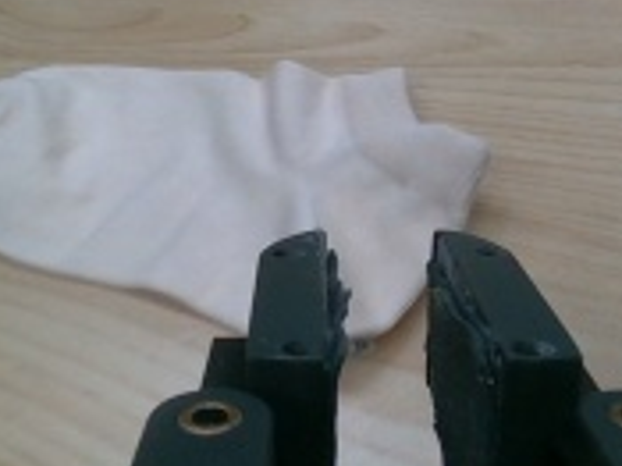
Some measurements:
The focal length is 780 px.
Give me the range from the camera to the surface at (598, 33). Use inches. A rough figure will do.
9
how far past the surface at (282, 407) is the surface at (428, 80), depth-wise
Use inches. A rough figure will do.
6
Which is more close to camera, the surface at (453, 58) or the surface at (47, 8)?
surface at (453, 58)
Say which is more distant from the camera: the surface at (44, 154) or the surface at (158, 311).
surface at (44, 154)
